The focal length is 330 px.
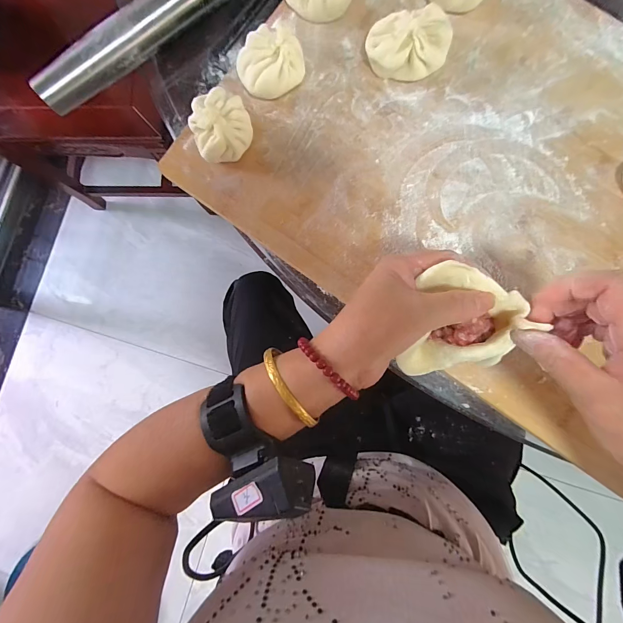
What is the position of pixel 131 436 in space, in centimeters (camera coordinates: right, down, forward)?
(-13.1, 9.0, 23.9)

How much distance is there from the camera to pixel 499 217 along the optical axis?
285 mm

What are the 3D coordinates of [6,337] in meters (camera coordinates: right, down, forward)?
(-1.071, 0.093, 1.156)

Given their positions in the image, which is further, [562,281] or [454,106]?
[454,106]

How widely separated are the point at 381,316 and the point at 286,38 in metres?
0.249

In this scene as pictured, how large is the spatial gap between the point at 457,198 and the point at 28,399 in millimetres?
1395

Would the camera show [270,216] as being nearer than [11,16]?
Yes

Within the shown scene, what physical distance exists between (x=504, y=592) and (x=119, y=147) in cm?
95.1

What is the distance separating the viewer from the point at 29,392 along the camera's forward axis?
1.093m

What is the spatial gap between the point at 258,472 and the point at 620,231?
0.349 m

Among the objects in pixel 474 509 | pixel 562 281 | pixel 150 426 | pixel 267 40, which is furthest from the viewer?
pixel 474 509

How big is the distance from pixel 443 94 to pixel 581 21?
0.469ft

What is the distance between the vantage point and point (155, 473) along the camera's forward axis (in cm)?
21.7

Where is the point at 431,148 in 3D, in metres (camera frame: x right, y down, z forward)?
(0.106, -0.144, 0.291)

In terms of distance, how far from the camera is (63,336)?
1.108 metres

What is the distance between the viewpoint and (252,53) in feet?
0.899

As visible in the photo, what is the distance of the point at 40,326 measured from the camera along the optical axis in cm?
111.7

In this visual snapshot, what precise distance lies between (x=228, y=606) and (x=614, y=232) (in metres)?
0.406

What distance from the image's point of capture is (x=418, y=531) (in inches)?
10.48

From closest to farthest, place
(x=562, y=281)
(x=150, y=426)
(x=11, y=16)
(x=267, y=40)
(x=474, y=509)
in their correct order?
1. (x=562, y=281)
2. (x=150, y=426)
3. (x=267, y=40)
4. (x=474, y=509)
5. (x=11, y=16)

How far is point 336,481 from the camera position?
0.340m

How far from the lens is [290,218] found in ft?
0.947

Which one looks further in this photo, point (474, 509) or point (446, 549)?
point (474, 509)
